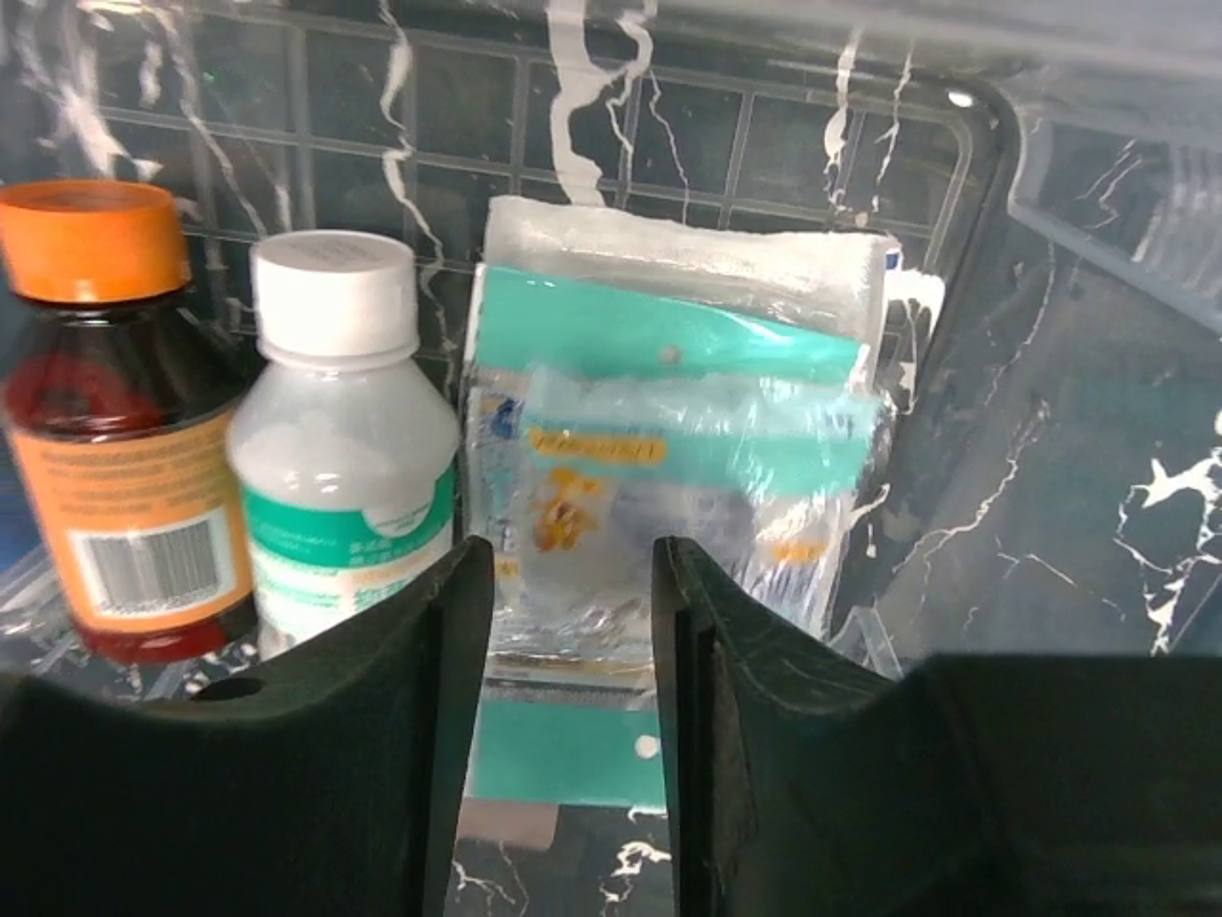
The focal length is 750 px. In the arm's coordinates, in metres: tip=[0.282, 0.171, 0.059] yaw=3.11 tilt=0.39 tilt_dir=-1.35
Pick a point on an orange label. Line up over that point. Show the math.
Orange label: pixel (138, 514)
Going straight down, the gripper lands at: (574, 534)
Offset right in the image ≈ -0.086 m
Offset up in the image ≈ 0.004 m
Image right, in the arm's axes = (cos(yaw), sin(yaw)) = (cos(3.11), sin(3.11)) = (-1.000, 0.032)
Image up, in the arm's axes = (-sin(yaw), cos(yaw)) = (-0.032, -1.000)
Move = offset right × image right + offset up × image up = -0.086 × (-1.000, 0.032) + 0.004 × (-0.032, -1.000) = (0.086, -0.007) m
Target = tip + move = (0.282, 0.171) + (0.086, -0.007) = (0.368, 0.164) m
Length of the move = √(0.086² + (-0.007)²) = 0.086 m
Lined up before moving (within 0.02 m)? 0.086 ≥ 0.02, so no
